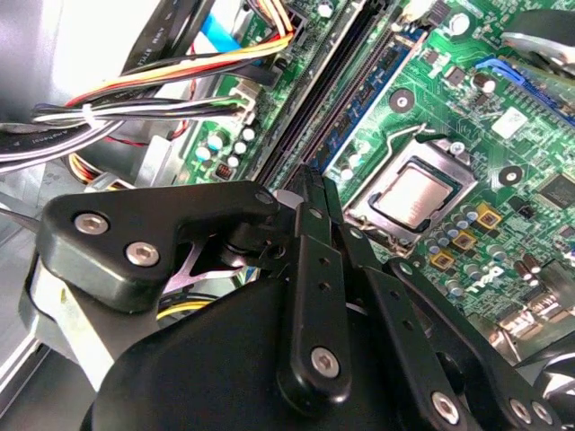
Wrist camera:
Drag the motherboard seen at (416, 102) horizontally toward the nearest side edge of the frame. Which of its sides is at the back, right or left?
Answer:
left
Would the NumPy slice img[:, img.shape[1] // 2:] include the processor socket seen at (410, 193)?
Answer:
yes
